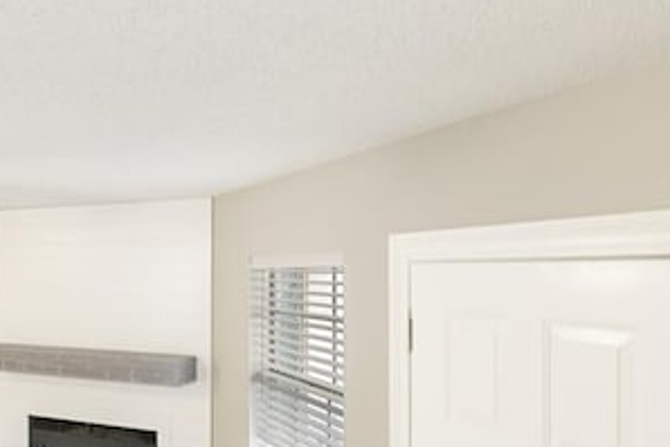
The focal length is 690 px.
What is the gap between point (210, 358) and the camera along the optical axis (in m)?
3.86

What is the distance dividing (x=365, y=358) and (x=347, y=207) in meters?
0.55

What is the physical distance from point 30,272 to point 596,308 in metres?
3.71

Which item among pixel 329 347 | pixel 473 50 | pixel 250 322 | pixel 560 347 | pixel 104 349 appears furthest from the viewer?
pixel 104 349

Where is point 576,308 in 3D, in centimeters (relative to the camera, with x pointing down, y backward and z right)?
(20, -169, 53)

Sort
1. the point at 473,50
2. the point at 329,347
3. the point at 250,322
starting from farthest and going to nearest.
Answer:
the point at 250,322 > the point at 329,347 > the point at 473,50

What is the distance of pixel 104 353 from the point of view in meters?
3.95

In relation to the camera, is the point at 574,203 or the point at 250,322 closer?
the point at 574,203

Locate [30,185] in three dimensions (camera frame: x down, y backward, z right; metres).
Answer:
(-0.19, -3.10, -1.43)

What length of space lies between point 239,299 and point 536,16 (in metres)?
2.48

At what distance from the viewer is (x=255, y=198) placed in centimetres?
339

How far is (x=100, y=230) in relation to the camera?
13.6 ft

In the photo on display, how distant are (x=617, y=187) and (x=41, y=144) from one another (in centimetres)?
160

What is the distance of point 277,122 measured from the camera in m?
1.97

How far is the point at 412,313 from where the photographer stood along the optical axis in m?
2.21

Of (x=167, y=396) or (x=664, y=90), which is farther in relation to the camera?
(x=167, y=396)

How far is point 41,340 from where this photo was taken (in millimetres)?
4245

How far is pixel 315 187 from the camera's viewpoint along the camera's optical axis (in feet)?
9.32

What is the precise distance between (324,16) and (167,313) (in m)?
3.06

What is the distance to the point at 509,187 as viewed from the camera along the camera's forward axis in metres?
1.91

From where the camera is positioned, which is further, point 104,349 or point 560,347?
point 104,349

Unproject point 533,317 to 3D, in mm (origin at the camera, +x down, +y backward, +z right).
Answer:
(238, -1806, 470)

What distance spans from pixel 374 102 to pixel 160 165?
1115 mm
